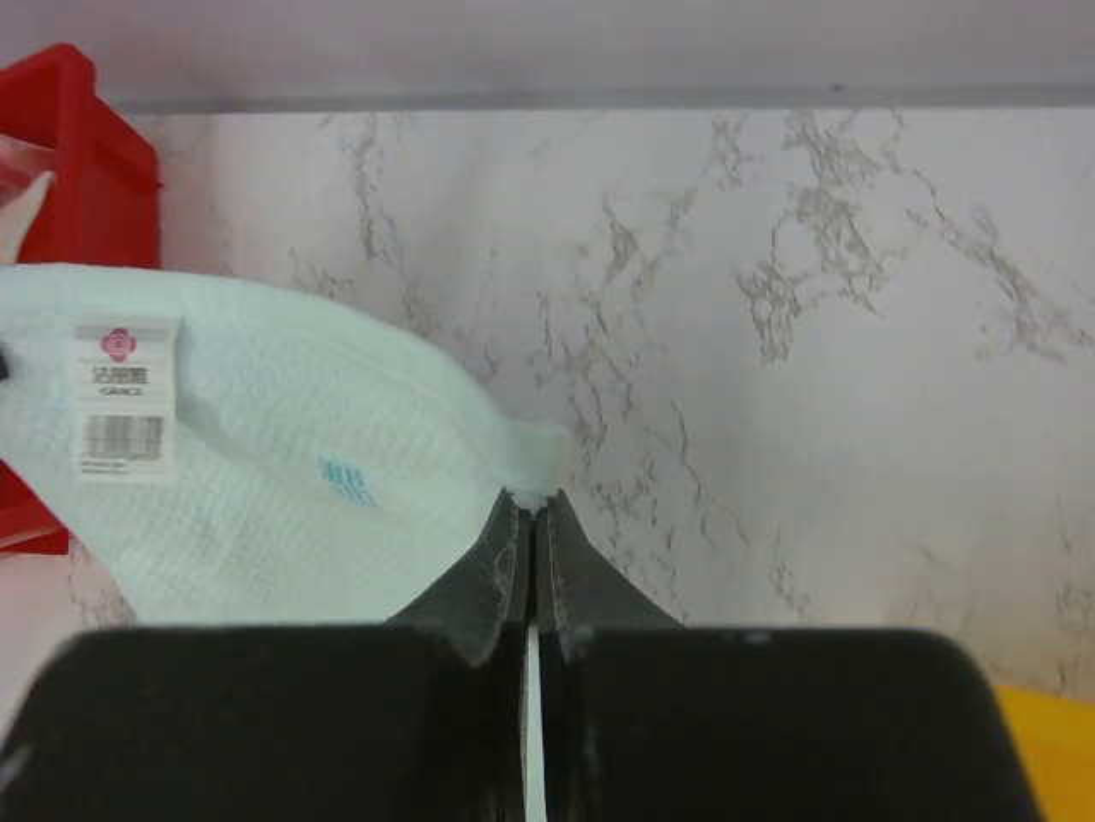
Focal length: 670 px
Query: Estimate the physical length of the white label from the picture.
A) 1.8cm B) 1.2cm C) 4.6cm D) 2.9cm
Result: C
